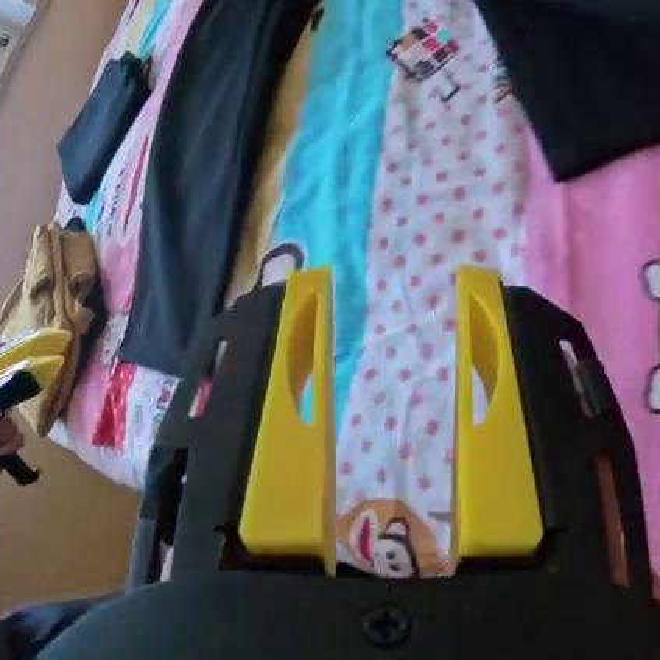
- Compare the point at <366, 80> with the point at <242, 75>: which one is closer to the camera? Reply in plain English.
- the point at <366, 80>
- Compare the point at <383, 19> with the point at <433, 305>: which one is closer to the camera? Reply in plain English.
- the point at <433, 305>
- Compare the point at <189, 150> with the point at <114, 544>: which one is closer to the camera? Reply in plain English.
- the point at <189, 150>
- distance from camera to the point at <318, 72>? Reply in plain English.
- About 13.5 inches from the camera.
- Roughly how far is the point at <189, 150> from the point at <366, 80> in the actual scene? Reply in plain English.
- My estimate is 8.9 inches.
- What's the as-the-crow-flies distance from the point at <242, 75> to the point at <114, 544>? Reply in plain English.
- I get 59.7 inches.
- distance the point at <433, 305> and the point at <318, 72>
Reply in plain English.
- approx 9.9 inches
